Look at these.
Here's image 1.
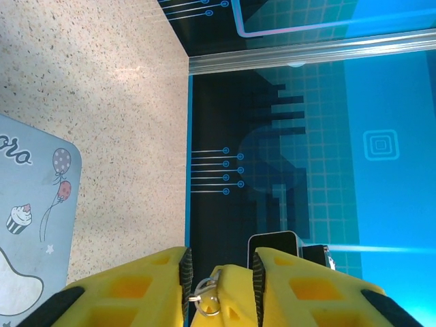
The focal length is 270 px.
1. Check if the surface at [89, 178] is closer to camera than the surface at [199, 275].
Yes.
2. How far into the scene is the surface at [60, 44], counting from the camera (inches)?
10.7
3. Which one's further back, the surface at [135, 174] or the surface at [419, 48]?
surface at [419, 48]
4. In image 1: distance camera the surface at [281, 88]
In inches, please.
28.6
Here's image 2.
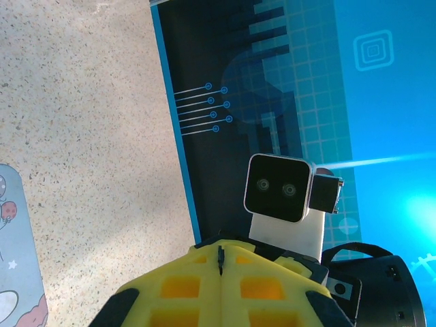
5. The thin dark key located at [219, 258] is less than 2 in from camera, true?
No.
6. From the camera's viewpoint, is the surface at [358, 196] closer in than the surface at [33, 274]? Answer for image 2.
No.
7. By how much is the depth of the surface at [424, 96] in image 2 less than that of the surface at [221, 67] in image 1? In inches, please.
7.3
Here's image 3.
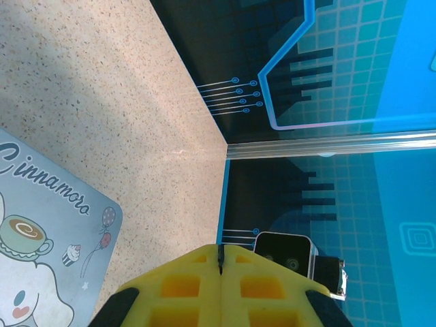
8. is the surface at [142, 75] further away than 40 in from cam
No.
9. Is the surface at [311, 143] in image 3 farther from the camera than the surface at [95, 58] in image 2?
Yes.
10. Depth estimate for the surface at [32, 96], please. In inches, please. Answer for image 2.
11.7
